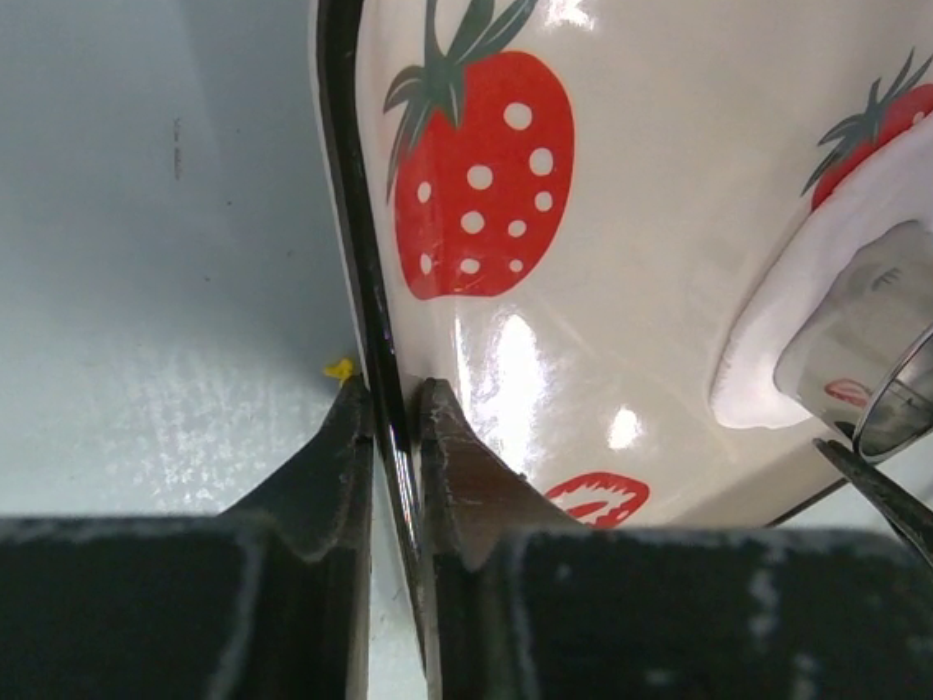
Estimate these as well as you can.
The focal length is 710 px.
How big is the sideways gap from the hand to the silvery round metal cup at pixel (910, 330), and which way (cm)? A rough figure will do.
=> Right: 14 cm.
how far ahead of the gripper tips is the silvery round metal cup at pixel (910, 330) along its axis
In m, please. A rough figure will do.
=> 0.04 m.
